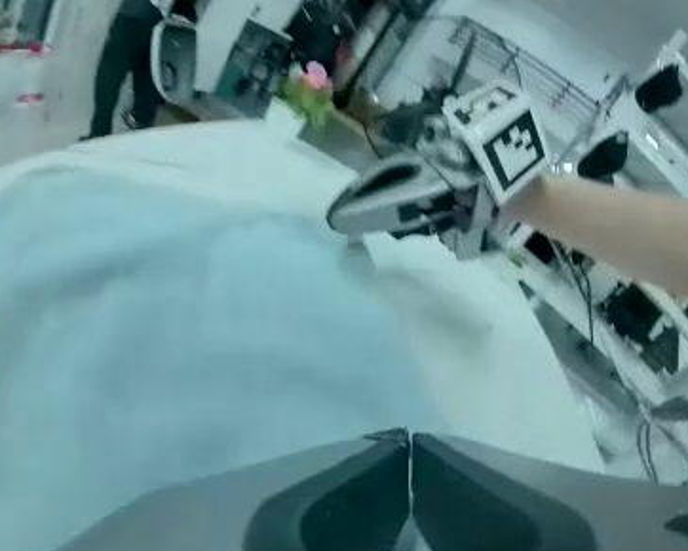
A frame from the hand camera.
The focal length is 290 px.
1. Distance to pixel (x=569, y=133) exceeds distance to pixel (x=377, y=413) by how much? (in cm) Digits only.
422.7
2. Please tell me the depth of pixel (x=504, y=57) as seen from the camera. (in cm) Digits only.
497.9
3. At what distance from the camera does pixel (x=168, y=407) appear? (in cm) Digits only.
12.9
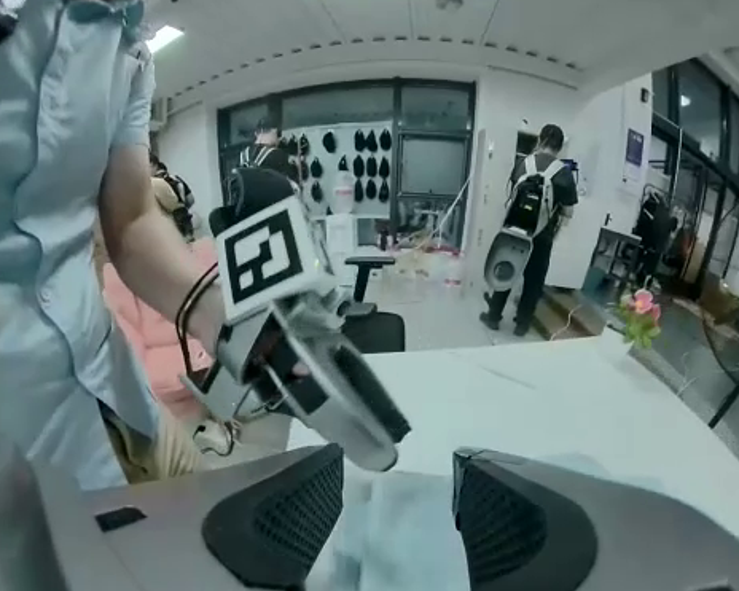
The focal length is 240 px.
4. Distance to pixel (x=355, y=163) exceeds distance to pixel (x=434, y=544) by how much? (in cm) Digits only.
294.7
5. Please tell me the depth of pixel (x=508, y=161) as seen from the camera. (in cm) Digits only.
204.8
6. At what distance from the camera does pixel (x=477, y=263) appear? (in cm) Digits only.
245.1
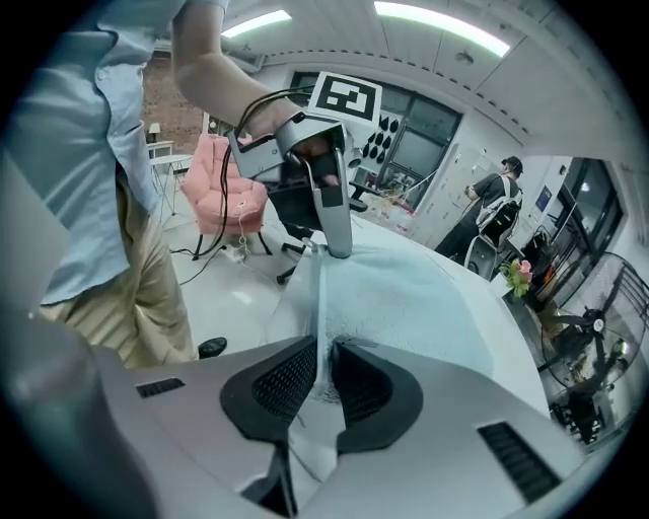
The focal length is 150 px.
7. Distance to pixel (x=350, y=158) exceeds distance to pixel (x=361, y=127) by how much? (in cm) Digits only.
5.4
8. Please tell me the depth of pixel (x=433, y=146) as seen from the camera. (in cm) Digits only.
206.8
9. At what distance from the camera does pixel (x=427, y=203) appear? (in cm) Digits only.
209.7
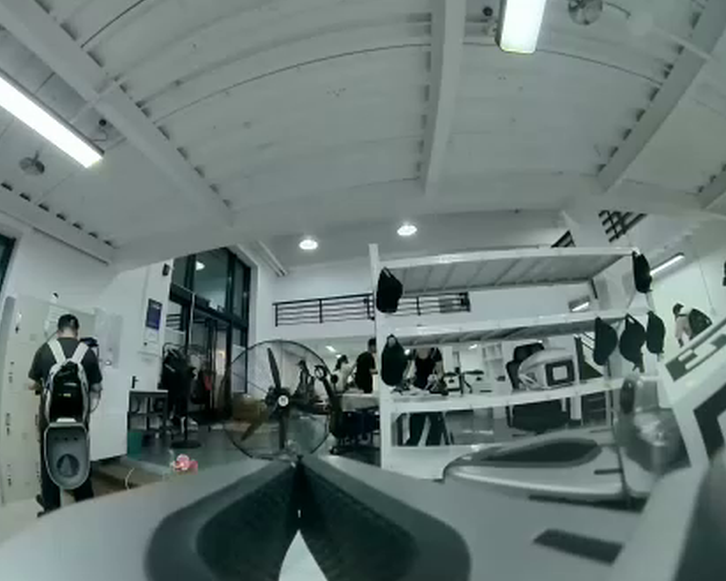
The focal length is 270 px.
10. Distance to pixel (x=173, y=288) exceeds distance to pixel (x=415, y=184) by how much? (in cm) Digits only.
151.3
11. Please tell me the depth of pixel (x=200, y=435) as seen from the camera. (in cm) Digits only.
331.5
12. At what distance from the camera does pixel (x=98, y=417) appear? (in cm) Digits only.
164.3
